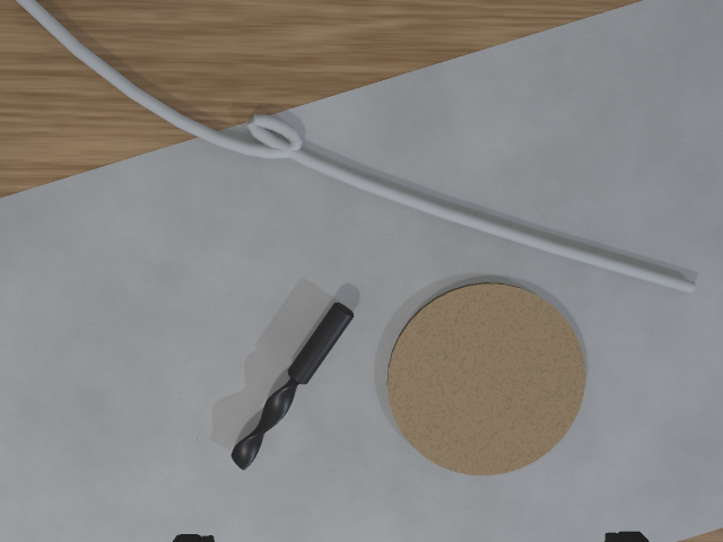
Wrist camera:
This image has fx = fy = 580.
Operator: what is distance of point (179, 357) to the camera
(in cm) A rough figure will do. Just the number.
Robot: 29
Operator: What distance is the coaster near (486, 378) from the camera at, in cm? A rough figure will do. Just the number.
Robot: 29
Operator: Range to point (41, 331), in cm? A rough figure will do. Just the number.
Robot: 29
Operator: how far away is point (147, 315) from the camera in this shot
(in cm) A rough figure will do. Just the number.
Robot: 29
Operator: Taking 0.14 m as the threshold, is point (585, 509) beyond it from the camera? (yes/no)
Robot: Yes.
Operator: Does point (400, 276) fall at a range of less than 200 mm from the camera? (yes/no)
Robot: No.
